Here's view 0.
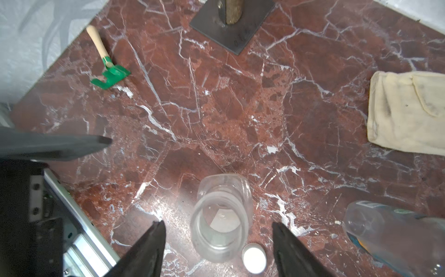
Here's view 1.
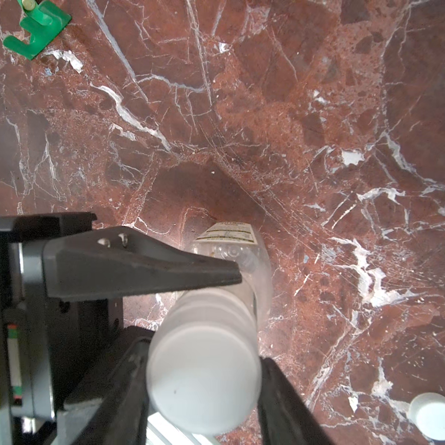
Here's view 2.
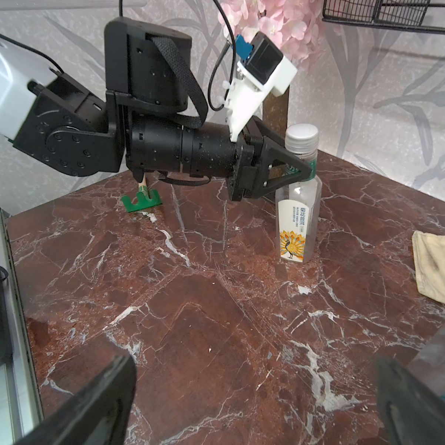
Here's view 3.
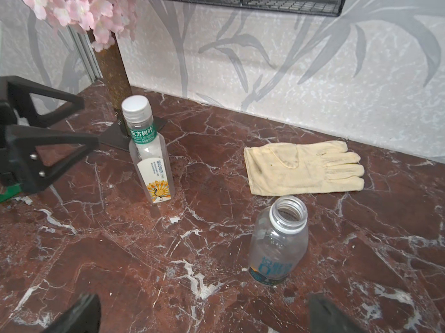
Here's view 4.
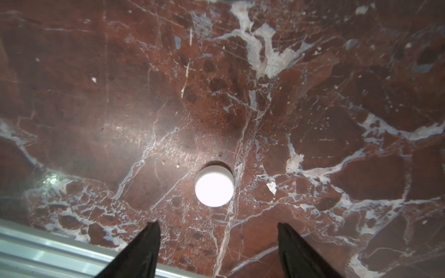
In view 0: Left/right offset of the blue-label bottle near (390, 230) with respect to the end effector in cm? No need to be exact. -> The lateral offset of the blue-label bottle near (390, 230) from the gripper fingertips is 21 cm right.
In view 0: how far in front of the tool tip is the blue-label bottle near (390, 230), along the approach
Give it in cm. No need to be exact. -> Projected onto the approach axis, the distance from the fingertips to the blue-label bottle near (390, 230) comes to 7 cm.
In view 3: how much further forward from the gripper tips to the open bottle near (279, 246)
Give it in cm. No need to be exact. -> Ignoring sideways offset, the open bottle near (279, 246) is ahead of the fingertips along the tool axis by 14 cm.
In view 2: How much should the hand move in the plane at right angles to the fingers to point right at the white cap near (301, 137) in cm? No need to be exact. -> The lateral and vertical move bringing the gripper in line with the white cap near (301, 137) is 6 cm right and 4 cm up.
